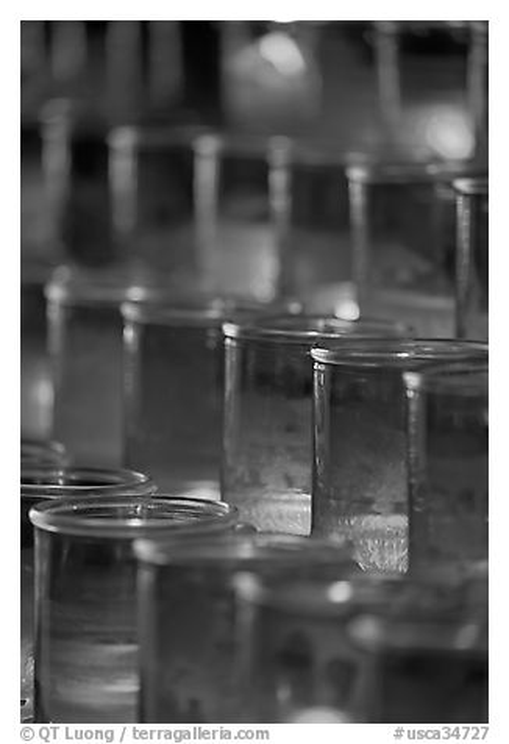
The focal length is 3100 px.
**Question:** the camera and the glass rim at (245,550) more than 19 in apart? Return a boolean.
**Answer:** True

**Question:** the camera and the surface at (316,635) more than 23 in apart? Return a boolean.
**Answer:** True

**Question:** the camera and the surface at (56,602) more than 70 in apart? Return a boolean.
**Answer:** False

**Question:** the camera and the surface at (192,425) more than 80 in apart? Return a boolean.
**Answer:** False

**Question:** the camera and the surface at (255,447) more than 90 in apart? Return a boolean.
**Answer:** False

